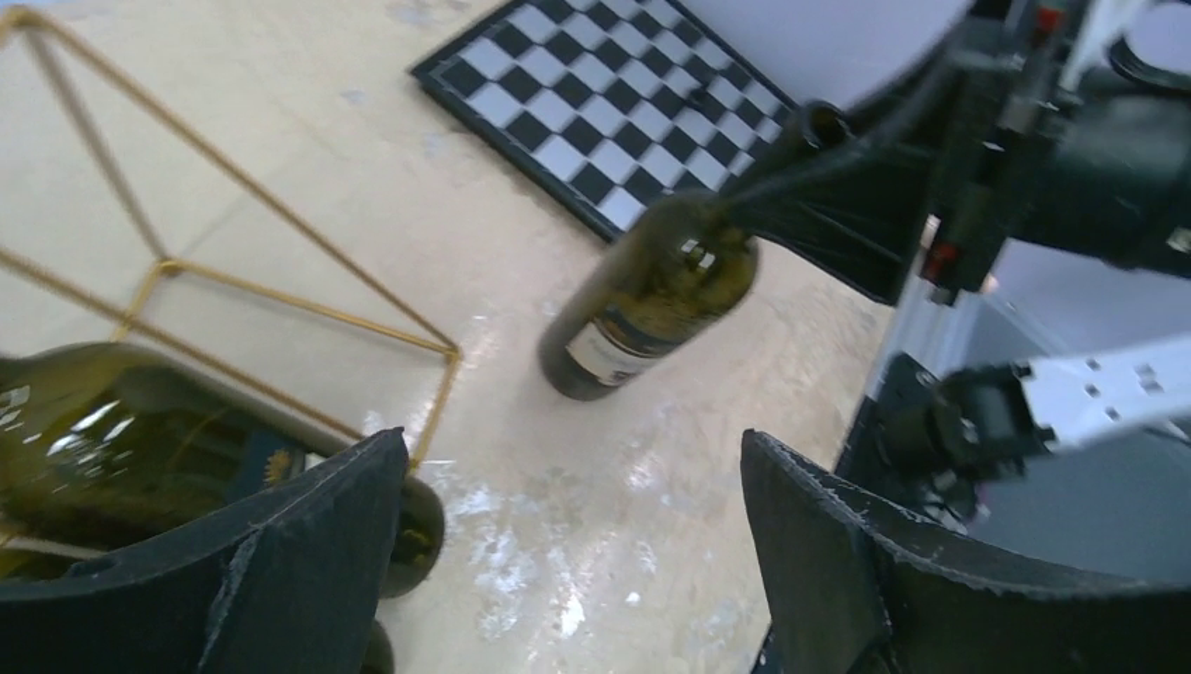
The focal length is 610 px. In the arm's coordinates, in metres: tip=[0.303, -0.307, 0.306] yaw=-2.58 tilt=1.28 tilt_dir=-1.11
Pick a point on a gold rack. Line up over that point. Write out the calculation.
Gold rack: at (125, 315)
Going straight down, the gripper lands at: (444, 540)
Offset right in the picture ≈ -0.207 m
Offset up in the picture ≈ 0.128 m
Picture right, in the arm's axes = (cos(yaw), sin(yaw)) = (cos(-2.58), sin(-2.58)) = (-0.846, -0.533)
Picture up, in the arm's axes = (-sin(yaw), cos(yaw)) = (0.533, -0.846)
Move = offset right × picture right + offset up × picture up = -0.207 × (-0.846, -0.533) + 0.128 × (0.533, -0.846) = (0.243, 0.002) m
New position = tip + move = (0.303, -0.307) + (0.243, 0.002) = (0.546, -0.305) m
Distance to move = √(0.243² + 0.002²) = 0.243 m
Already lined up (within 0.02 m)? 0.243 ≥ 0.02, so no
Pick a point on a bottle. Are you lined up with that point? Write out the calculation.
Bottle: at (672, 277)
Going straight down, the gripper lands at: (444, 540)
Offset right in the picture ≈ 0.083 m
Offset up in the picture ≈ 0.118 m
Picture right, in the arm's axes = (cos(yaw), sin(yaw)) = (cos(-2.58), sin(-2.58)) = (-0.846, -0.533)
Picture up, in the arm's axes = (-sin(yaw), cos(yaw)) = (0.533, -0.846)
Move = offset right × picture right + offset up × picture up = 0.083 × (-0.846, -0.533) + 0.118 × (0.533, -0.846) = (-0.007, -0.144) m
New position = tip + move = (0.303, -0.307) + (-0.007, -0.144) = (0.296, -0.451) m
Distance to move = √((-0.007)² + (-0.144)²) = 0.144 m
Lined up (within 0.02 m)? 0.144 ≥ 0.02, so no
